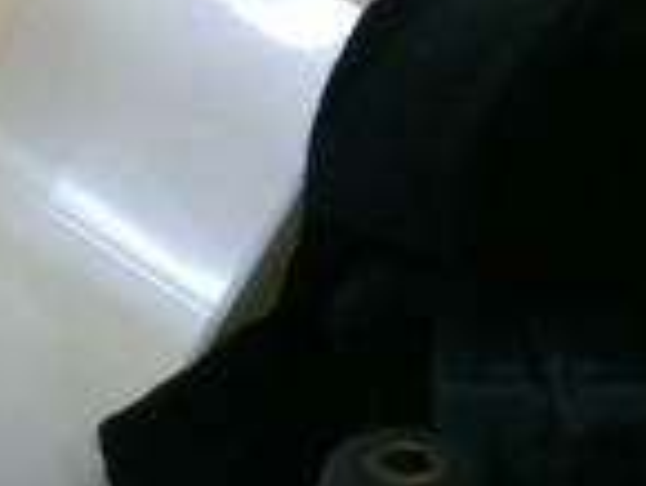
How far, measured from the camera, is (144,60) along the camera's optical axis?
144 mm

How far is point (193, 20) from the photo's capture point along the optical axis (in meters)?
0.143

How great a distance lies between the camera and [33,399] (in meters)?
0.105

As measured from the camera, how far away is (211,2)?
142mm

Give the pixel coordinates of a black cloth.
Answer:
(634, 180)

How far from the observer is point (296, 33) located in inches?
5.53

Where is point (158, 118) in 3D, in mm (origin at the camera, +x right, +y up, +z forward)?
(-23, 18, 144)

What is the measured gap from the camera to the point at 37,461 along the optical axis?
92mm

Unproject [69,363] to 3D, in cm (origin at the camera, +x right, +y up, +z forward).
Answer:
(-3.0, -1.5, 12.1)

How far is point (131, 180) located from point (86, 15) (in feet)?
0.082

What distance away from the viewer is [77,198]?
14.6 centimetres

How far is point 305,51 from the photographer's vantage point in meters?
0.140
